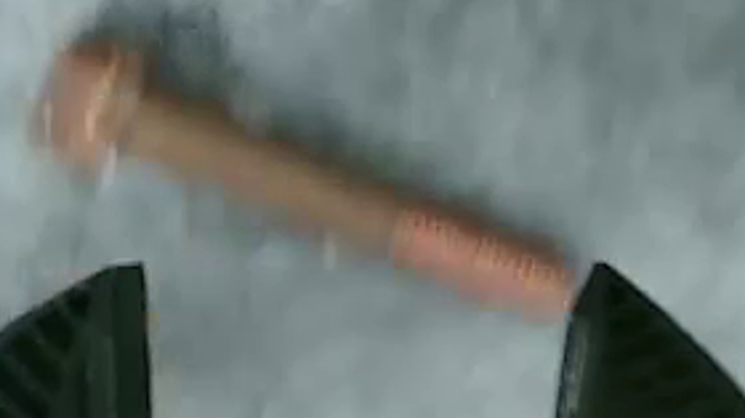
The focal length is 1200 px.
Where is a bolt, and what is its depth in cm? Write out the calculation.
Location: (291, 182)
Endpoints: (45, 85), (572, 262)
Apparent size = √((572 - 45)² + (262 - 85)²) = 556 px
Physical size ≈ 7.5 cm
Distance = focal length · physical size / apparent size = 1200 · 7.5 / 556 = 16.2 cm
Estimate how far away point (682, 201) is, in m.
0.156
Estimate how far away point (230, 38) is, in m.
0.152
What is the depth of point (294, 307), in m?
0.174
